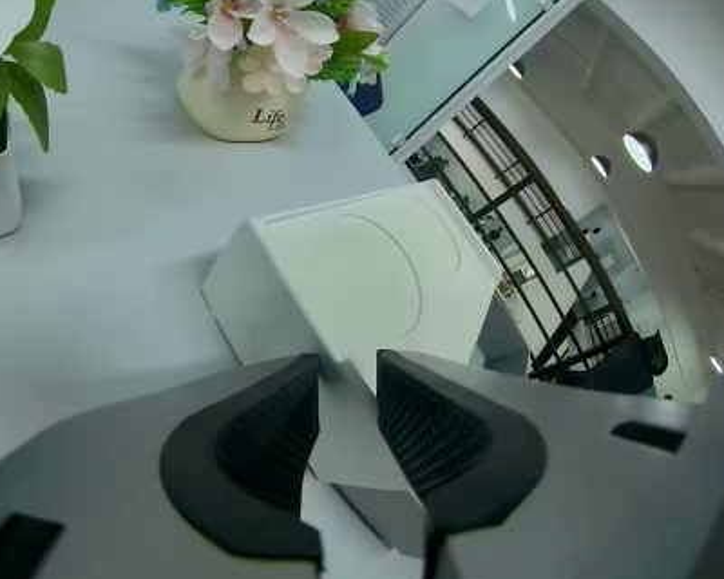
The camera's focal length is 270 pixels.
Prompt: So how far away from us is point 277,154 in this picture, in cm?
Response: 25.1 centimeters.

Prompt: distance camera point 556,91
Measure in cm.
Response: 310.0 centimeters.

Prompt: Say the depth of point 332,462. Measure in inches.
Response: 5.6 inches.

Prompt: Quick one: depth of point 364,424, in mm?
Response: 124 millimeters.

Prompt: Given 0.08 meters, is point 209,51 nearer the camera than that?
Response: No.

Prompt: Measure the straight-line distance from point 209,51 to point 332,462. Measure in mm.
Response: 258 millimeters.

